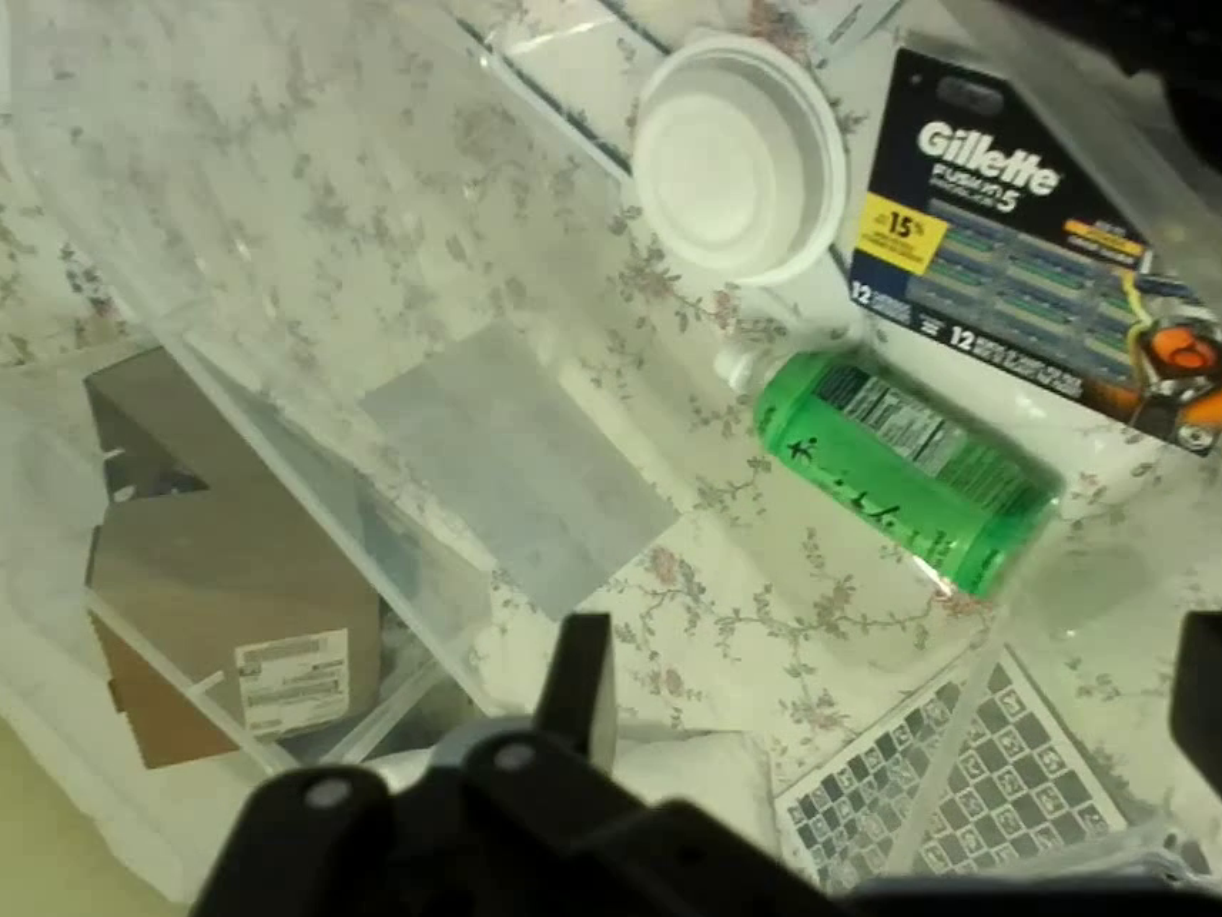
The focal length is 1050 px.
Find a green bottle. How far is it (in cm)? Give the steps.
Position in the image: (911, 462)
Edges: (837, 501), (919, 387)
Span in pixels = √((919 − 837)² + (501 − 387)²) = 140 px
Actual span ≈ 7.0 cm
Depth = focal length × actual span ÷ span in pixels = 1050 × 7.0 ÷ 140 = 52.5 cm
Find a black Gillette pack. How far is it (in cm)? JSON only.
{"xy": [1001, 243], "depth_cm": 45.0}
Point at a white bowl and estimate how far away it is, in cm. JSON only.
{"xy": [735, 163], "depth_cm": 49.9}
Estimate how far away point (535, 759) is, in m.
0.12
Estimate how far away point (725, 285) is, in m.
0.58
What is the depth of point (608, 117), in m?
0.57
